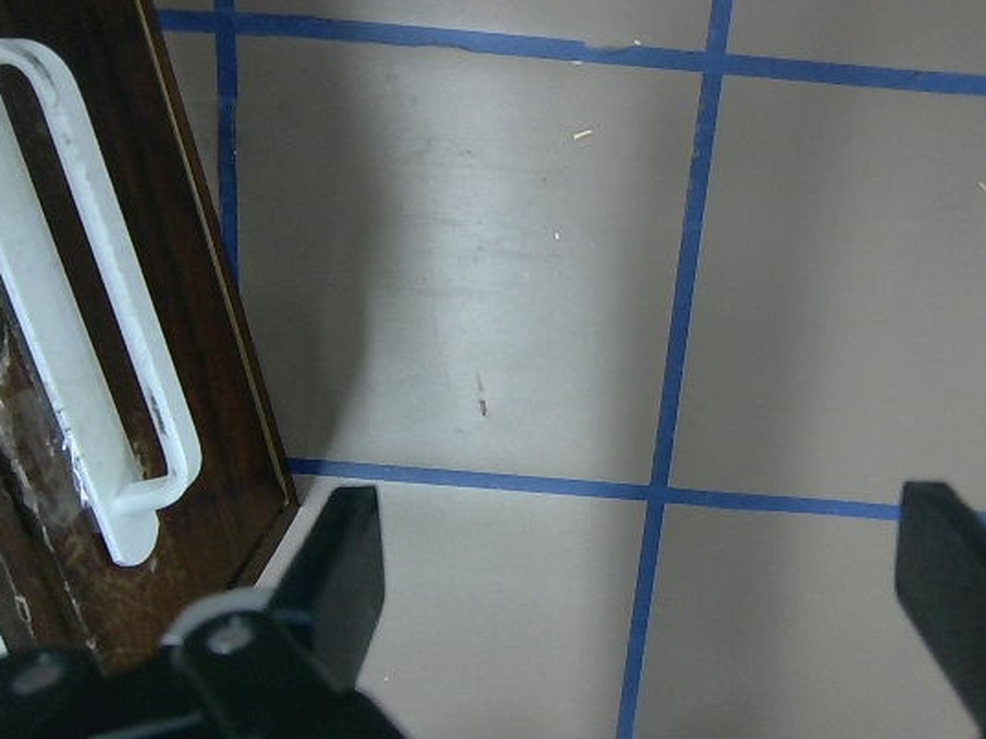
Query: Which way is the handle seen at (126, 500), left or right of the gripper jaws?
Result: left
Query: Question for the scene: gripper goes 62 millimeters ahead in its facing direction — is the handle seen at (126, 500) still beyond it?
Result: yes
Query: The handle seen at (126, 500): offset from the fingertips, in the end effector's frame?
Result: 173 millimeters to the left, 63 millimeters down and 130 millimeters forward
